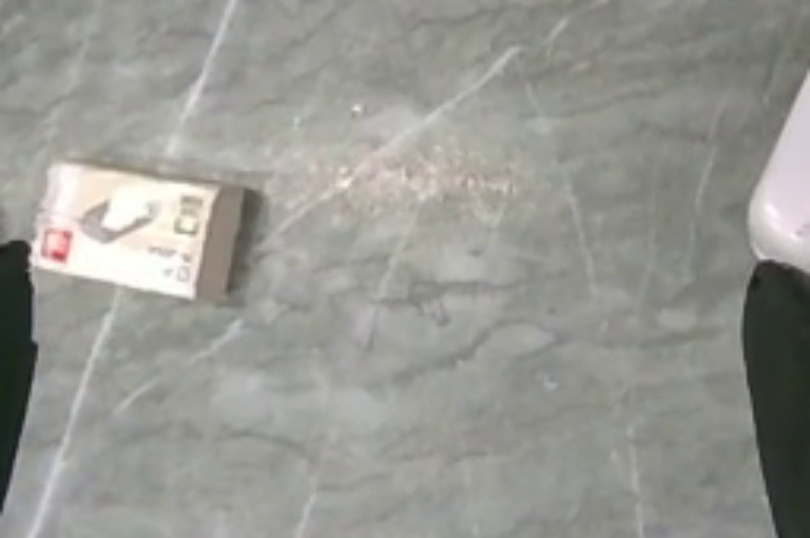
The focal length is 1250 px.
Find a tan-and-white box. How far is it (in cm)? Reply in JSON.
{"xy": [128, 229], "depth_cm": 33.8}
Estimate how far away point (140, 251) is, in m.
0.337
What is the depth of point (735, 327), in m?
0.305
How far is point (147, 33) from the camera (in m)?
0.365
